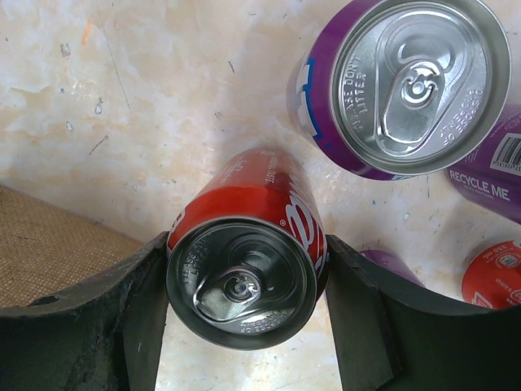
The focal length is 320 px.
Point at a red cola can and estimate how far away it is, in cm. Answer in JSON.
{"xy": [247, 244], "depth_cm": 10.9}
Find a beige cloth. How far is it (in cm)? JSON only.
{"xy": [53, 248], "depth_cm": 20.5}
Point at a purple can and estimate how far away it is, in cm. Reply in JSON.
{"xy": [399, 89], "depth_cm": 9.6}
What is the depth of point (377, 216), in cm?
22.7
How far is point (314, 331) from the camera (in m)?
0.25
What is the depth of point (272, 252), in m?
0.11
